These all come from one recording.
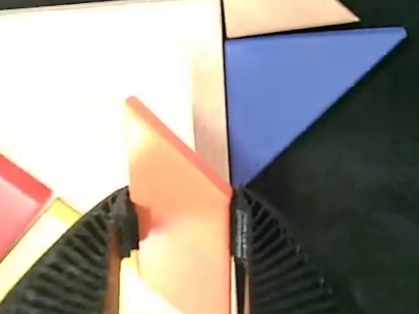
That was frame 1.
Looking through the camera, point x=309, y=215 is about 16 centimeters away.
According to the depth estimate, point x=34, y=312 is 9 centimeters from the camera.
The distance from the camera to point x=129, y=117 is 12 centimeters.
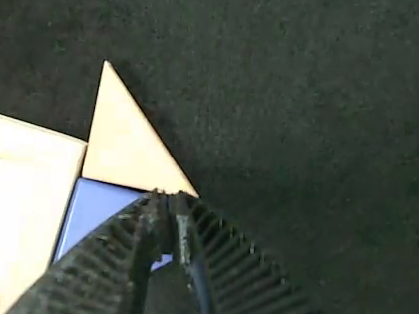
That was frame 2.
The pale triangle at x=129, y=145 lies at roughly 13 centimeters from the camera.
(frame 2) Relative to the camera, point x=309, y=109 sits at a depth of 14 centimeters.
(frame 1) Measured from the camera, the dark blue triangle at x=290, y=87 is 13 centimeters away.
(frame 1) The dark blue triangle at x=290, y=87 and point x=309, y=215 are 5 centimeters apart.
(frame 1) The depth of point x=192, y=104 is 13 centimeters.
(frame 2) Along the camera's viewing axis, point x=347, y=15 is 14 centimeters out.
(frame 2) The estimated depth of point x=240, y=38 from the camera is 14 centimeters.
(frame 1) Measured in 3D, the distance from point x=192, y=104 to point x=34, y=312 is 7 centimeters.
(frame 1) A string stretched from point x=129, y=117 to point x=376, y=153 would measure 8 centimeters.
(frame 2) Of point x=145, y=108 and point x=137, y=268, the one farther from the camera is point x=145, y=108.
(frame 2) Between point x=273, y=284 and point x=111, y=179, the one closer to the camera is point x=273, y=284.
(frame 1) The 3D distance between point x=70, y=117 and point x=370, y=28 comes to 9 centimeters.
